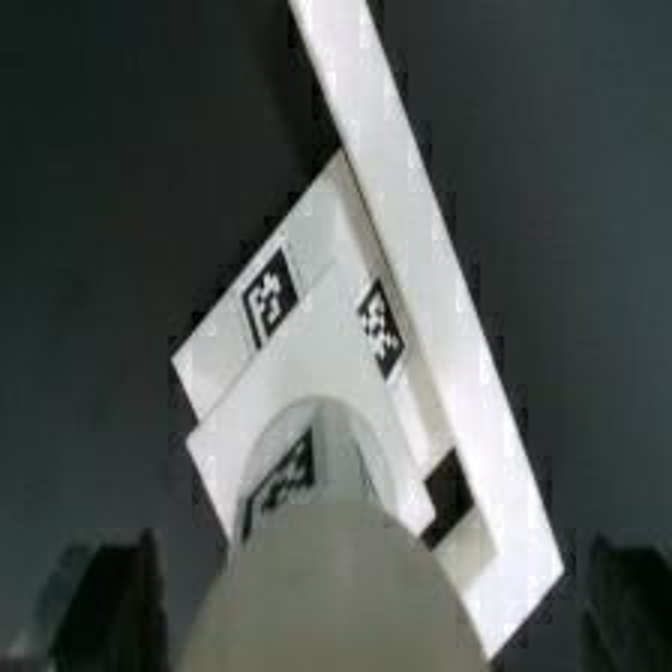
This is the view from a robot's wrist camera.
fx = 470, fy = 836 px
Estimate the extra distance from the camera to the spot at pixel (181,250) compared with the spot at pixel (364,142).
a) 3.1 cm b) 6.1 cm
a)
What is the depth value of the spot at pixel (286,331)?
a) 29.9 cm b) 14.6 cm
b)
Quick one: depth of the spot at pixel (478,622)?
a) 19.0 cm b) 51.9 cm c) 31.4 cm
a)
